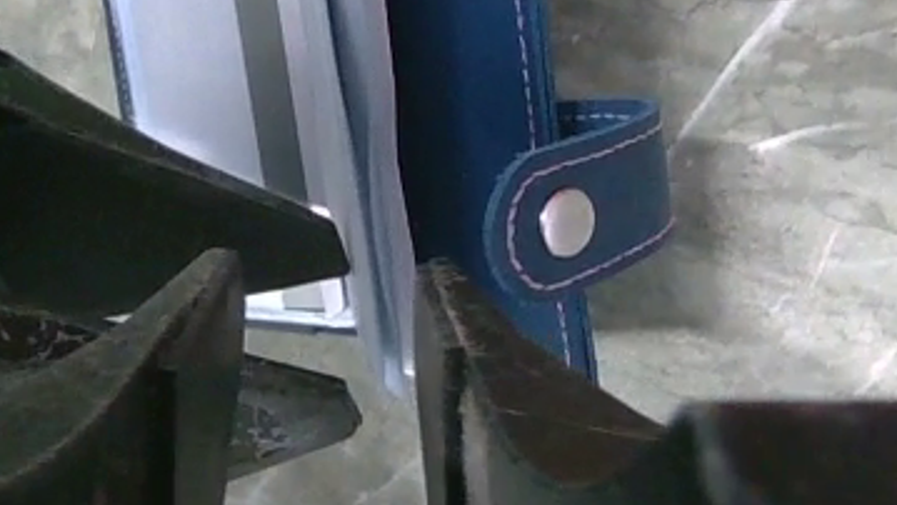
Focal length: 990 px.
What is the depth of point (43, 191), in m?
0.189
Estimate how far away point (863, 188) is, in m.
0.173
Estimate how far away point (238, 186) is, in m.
0.199
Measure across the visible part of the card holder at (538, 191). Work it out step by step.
True size: about 4.9 cm
Edges: (397, 155), (638, 98)
Size in the image = sqrt((638 - 397)^2 + (155 - 98)^2) = 248 px
